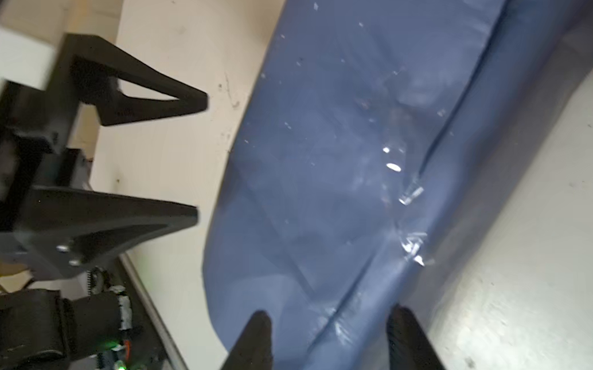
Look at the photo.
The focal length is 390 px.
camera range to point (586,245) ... 0.170 m.
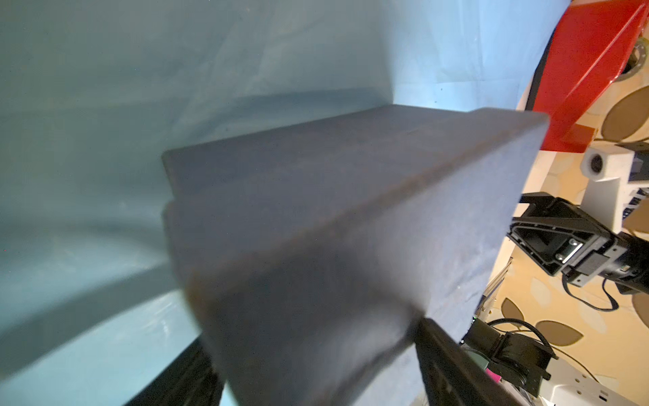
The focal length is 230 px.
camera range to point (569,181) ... 0.567 m.
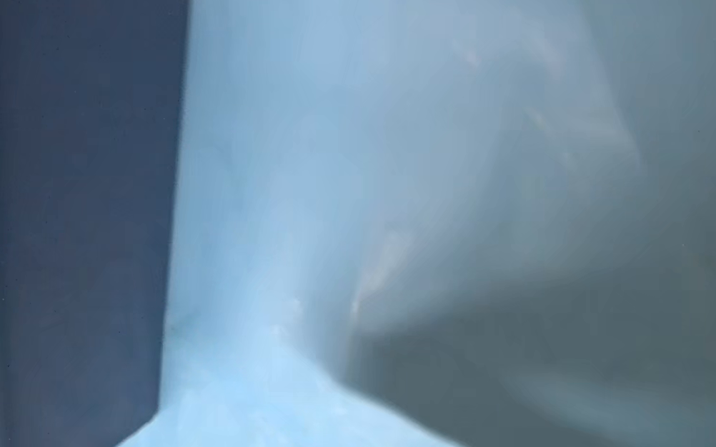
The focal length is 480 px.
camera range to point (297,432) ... 0.122 m.
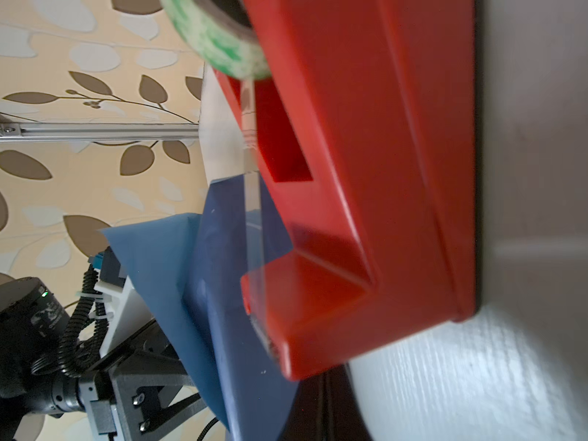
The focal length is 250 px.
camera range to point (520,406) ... 0.071 m.
